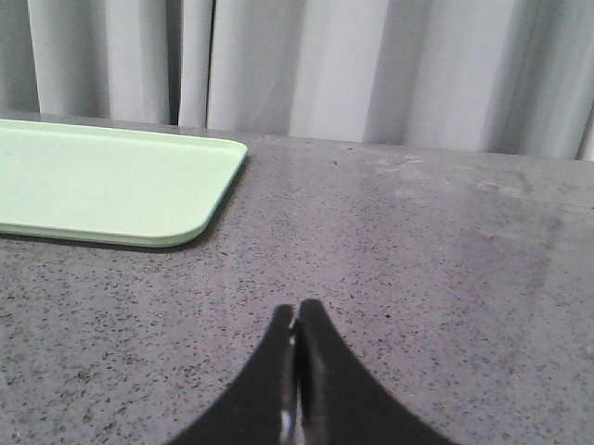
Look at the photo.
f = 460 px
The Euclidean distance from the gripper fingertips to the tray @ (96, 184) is 0.37 metres.
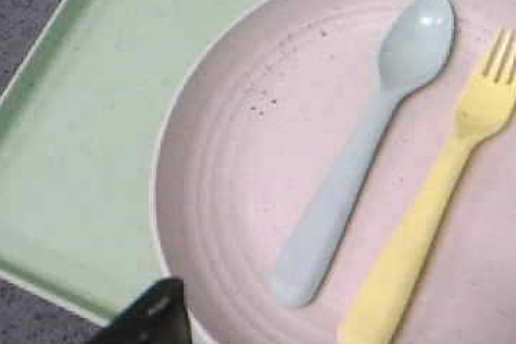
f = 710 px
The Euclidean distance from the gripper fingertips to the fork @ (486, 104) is 0.22 metres.
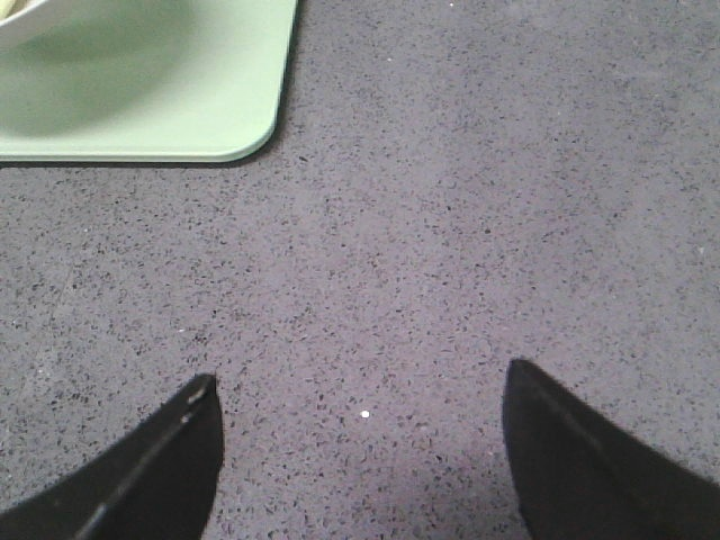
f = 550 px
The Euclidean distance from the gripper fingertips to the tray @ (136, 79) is 0.37 metres.
